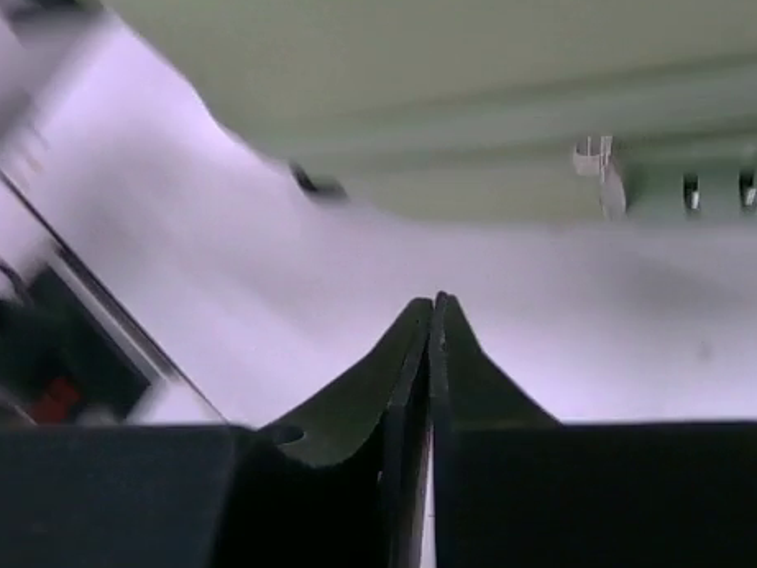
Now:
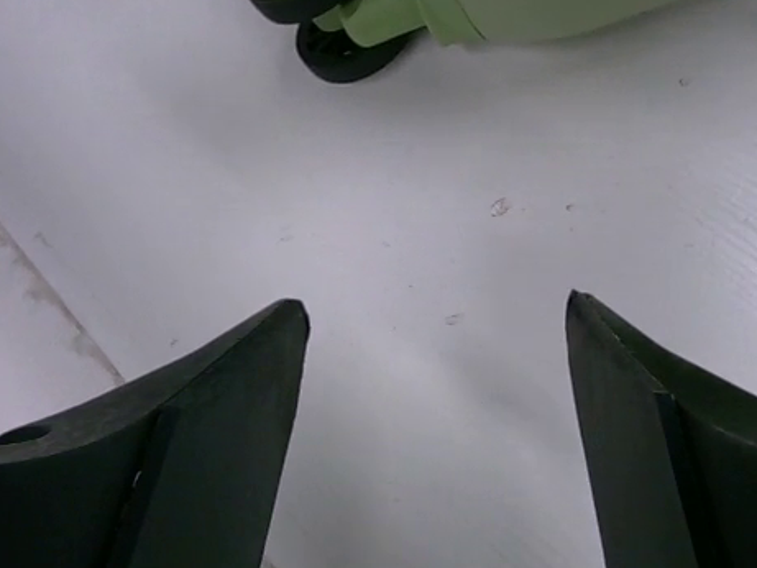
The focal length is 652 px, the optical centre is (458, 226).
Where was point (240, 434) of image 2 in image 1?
on the gripper
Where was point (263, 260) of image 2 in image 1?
hidden
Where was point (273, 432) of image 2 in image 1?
on the gripper
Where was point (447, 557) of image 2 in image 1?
out of view
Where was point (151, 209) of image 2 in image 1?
hidden
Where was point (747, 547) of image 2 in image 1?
on the gripper
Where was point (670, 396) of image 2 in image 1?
on the gripper
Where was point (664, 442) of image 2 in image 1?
on the gripper
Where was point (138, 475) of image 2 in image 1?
on the gripper
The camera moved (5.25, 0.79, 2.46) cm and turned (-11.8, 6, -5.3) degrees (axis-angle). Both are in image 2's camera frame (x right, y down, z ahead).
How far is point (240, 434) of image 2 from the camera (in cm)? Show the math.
Match in image 1: it moves with the camera, so can't triangulate
Depth ~ 10.8 cm
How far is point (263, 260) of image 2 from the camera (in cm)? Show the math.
Match in image 1: hidden, so can't triangulate
Depth ~ 27.7 cm
